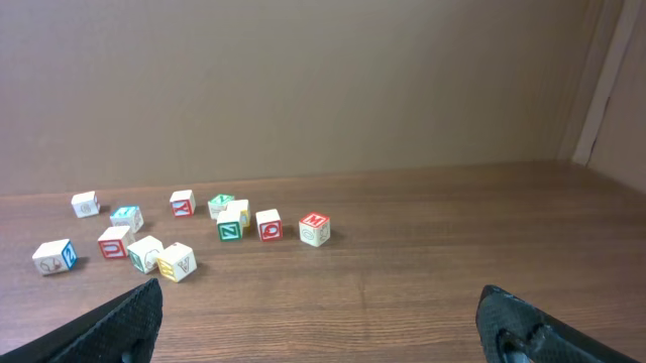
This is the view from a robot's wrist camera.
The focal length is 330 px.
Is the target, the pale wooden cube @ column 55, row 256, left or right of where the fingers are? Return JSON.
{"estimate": "left"}
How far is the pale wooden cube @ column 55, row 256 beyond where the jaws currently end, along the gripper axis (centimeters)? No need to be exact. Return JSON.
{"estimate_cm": 24}
